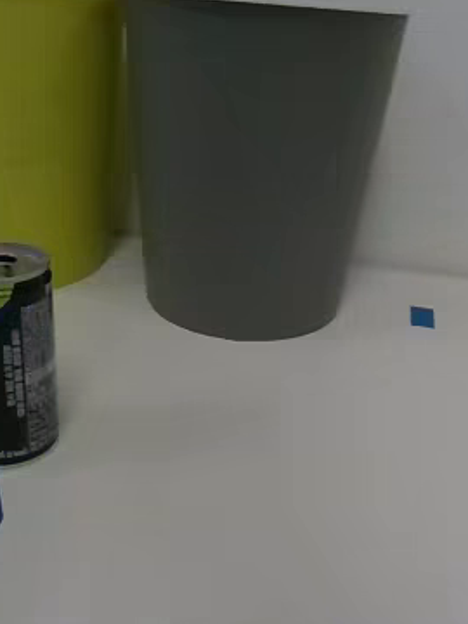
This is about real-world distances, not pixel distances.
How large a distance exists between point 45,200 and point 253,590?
338 mm

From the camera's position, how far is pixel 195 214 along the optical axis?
45.7 centimetres

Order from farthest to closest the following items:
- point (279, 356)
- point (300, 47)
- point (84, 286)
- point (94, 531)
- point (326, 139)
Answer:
1. point (84, 286)
2. point (279, 356)
3. point (326, 139)
4. point (300, 47)
5. point (94, 531)

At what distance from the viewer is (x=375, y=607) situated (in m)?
0.282

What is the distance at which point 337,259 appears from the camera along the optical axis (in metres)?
0.492

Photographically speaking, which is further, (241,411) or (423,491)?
(241,411)

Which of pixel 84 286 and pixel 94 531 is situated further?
pixel 84 286

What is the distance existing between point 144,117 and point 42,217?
0.403 feet

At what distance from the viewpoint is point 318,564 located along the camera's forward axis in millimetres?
302

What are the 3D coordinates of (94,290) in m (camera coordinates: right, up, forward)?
(-0.113, 0.018, 0.558)

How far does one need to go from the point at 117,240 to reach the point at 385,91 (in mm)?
321

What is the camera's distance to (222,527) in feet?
1.051

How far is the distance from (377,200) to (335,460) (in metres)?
0.324

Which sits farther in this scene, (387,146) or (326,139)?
(387,146)

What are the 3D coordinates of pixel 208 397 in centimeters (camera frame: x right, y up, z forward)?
(-1.5, -5.2, 42.1)

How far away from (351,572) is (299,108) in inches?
10.33

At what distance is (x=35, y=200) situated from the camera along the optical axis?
0.510m

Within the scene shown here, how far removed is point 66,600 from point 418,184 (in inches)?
18.53

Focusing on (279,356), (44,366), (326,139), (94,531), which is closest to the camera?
(94,531)

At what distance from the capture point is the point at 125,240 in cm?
67.2

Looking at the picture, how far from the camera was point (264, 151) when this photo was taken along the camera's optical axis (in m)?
0.423

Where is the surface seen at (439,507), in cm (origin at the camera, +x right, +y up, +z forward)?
(10.3, -9.8, 34.2)

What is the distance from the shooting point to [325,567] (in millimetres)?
302
